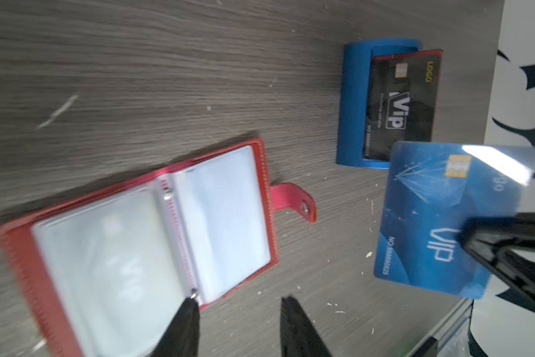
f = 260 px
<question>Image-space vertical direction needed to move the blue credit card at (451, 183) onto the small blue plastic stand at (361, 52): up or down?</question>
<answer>up</answer>
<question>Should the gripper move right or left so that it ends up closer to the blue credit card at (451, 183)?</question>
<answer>right</answer>
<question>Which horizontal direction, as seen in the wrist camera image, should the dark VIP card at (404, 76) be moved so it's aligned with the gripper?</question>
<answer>left</answer>
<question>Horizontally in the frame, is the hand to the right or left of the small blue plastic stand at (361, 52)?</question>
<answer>left</answer>
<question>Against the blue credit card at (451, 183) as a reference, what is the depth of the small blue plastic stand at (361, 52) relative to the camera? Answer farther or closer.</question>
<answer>farther</answer>
